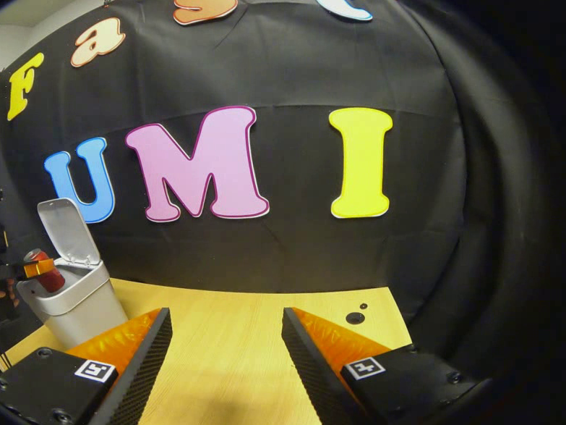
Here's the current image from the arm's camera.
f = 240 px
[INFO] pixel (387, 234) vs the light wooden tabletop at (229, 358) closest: light wooden tabletop at (229, 358)
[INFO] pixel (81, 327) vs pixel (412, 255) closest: pixel (81, 327)
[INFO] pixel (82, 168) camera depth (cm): 49.1
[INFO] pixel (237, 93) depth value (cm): 45.3
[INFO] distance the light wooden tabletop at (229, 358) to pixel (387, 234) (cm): 51.8
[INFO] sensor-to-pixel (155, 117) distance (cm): 46.0
